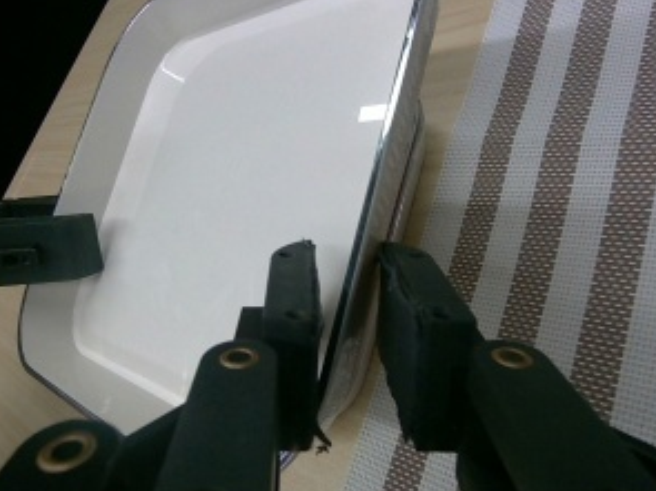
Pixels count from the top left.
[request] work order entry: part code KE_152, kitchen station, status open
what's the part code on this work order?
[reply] the part code is KE_152.
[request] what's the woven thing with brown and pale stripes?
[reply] a striped placemat
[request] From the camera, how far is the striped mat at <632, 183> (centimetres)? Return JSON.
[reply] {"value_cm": 15.4}
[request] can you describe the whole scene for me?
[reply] a black gripper is pinching the edge of a shiny white tray with rounded corners, and another dark gripper seems to be holding the far side. the tray is over a light wood surface, with a brown and pale striped woven mat lying to the right.
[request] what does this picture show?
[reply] black gripper fingers clamped on the rim of a white tray, next to a striped woven mat on a wooden surface.
